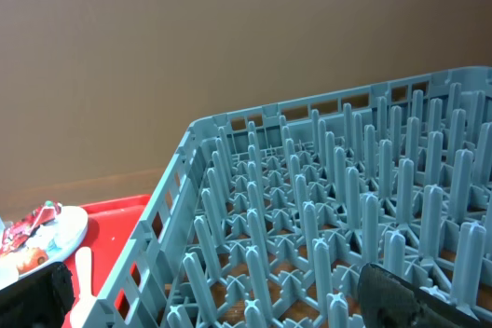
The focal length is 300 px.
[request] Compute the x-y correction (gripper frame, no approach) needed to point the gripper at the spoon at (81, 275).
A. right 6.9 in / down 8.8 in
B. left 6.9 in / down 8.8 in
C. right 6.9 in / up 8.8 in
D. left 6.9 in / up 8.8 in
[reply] B
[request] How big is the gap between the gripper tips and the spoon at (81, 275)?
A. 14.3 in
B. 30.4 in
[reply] A
